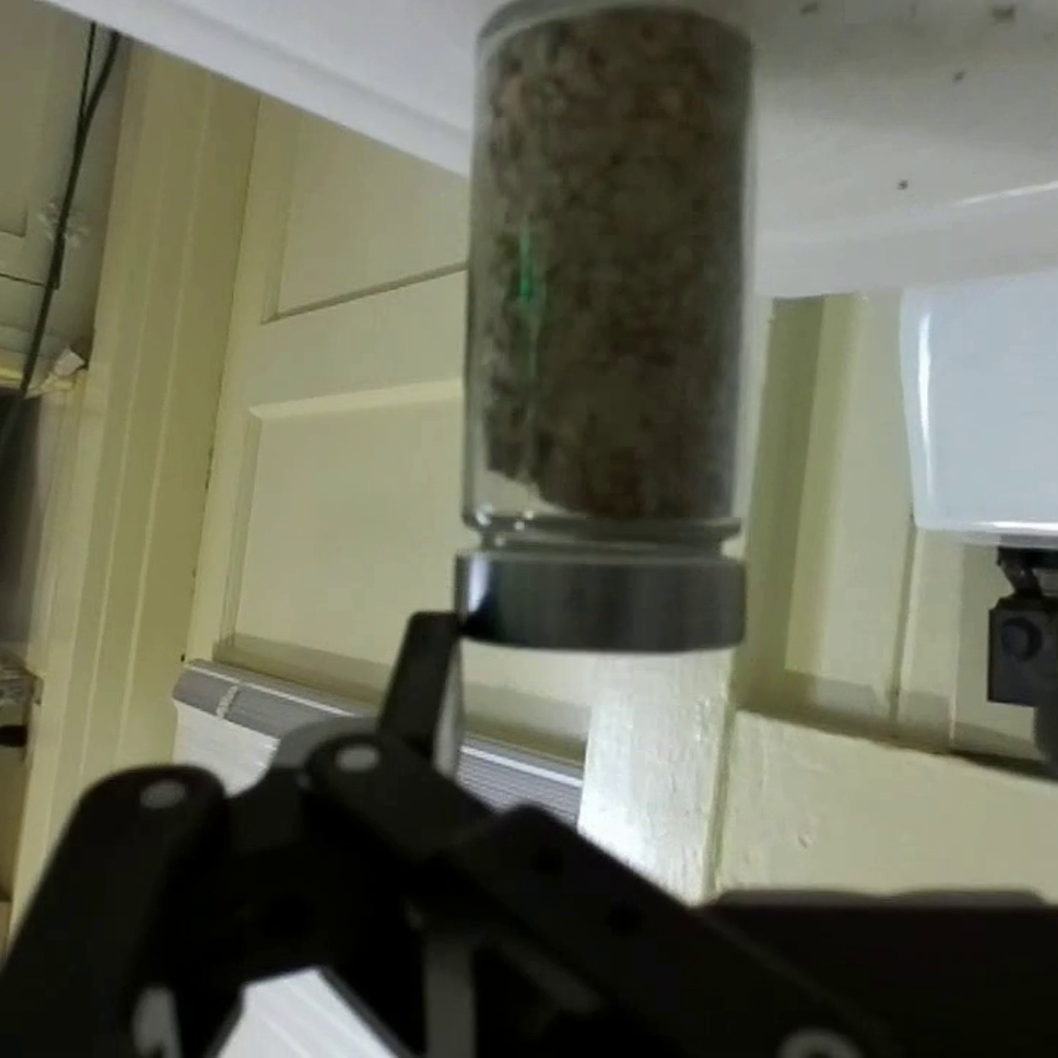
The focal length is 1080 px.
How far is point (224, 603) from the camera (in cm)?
120.2
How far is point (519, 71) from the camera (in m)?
0.158
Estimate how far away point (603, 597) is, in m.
0.145
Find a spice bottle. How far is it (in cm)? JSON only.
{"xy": [607, 237], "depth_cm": 15.0}
